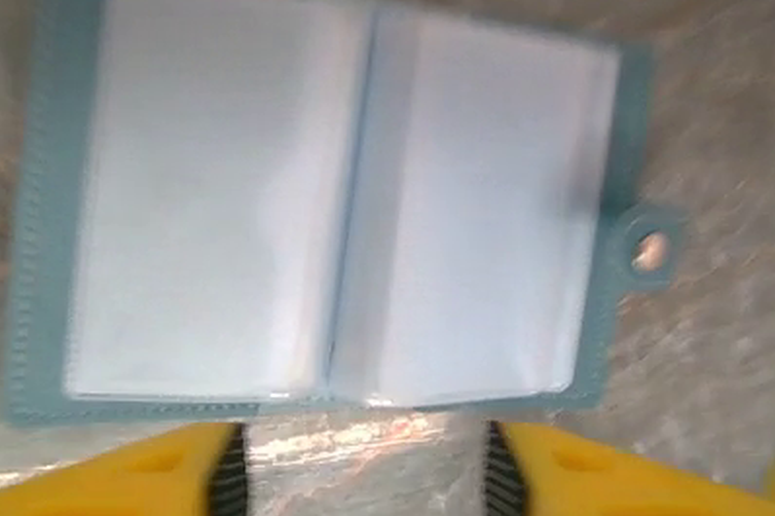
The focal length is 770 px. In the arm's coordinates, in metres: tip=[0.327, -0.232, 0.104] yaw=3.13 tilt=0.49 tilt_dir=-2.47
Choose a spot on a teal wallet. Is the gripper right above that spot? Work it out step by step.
Teal wallet: pixel (298, 197)
Spot straight below the gripper: (222, 276)
Gap right in the image ≈ 0.018 m
Gap up in the image ≈ 0.016 m
Image right, in the arm's axes = (cos(yaw), sin(yaw)) = (cos(3.13), sin(3.13)) = (-1.000, 0.012)
Image up, in the arm's axes = (-sin(yaw), cos(yaw)) = (-0.012, -1.000)
Move = gap right × image right + gap up × image up = 0.018 × (-1.000, 0.012) + 0.016 × (-0.012, -1.000) = (-0.018, -0.016) m
New position = tip + move = (0.327, -0.232) + (-0.018, -0.016) = (0.309, -0.248) m
Distance to move = √((-0.018)² + (-0.016)²) = 0.024 m
Lined up (within 0.02 m)? 0.024 ≥ 0.02, so no
